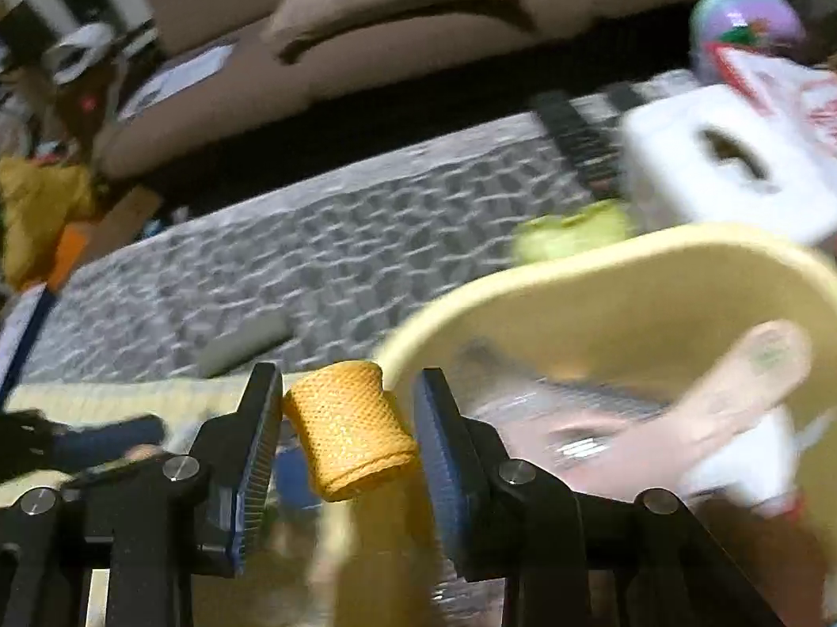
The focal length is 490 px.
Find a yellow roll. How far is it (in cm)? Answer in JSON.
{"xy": [356, 444], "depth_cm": 10.4}
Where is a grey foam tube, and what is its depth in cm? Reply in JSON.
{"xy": [264, 330], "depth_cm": 41.6}
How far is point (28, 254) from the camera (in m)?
1.057
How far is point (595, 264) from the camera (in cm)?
17.2
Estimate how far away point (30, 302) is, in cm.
98.9
